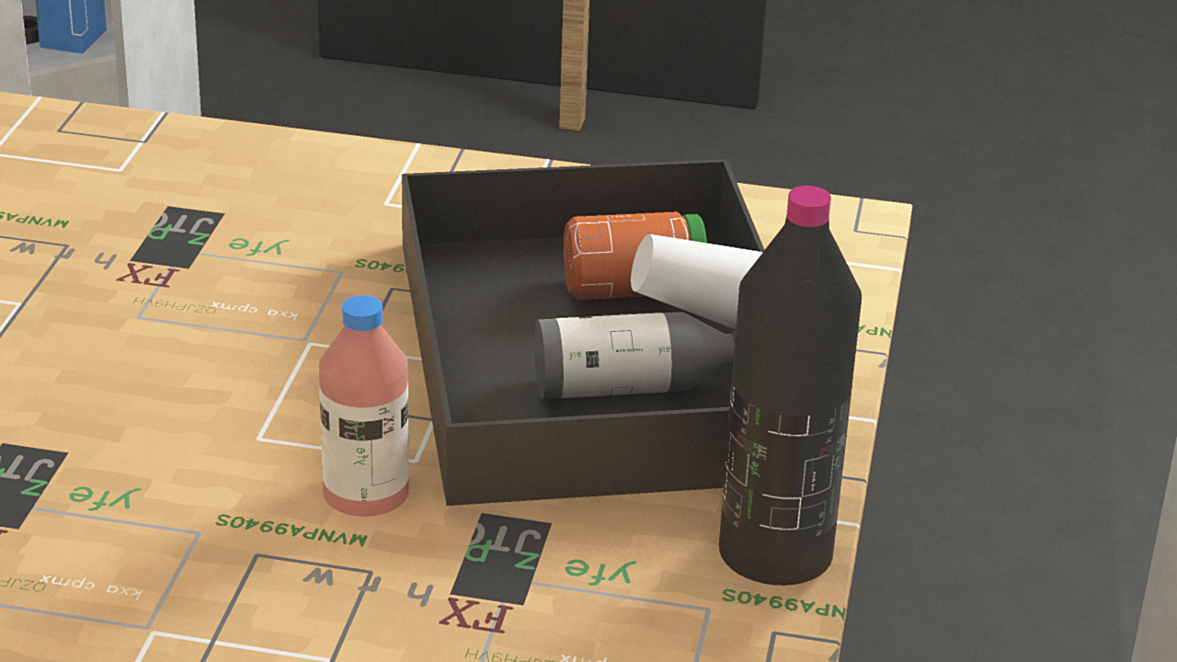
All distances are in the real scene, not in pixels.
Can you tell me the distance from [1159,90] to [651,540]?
7.901 feet

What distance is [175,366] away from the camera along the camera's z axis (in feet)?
6.640

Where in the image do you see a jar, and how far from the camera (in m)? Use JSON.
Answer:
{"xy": [615, 249], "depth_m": 2.085}

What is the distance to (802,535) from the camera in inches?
70.09

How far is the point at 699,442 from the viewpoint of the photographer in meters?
1.877

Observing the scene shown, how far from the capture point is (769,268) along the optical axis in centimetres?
168.7

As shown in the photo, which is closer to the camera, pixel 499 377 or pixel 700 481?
pixel 700 481

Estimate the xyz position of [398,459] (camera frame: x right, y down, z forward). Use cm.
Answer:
(-14.6, 9.9, 184.5)

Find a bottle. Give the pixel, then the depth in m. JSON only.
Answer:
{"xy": [626, 354], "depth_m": 1.963}

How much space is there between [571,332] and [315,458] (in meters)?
0.232

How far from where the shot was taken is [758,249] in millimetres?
2077

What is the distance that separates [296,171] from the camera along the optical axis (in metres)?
2.314

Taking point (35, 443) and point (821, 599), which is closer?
point (821, 599)

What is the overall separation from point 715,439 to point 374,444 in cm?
26.8

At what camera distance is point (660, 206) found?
2218mm

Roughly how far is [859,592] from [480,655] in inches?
47.35

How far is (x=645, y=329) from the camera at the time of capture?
6.470ft

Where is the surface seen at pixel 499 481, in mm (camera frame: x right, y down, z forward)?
(-69, 117, 1867)

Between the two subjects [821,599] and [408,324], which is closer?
[821,599]
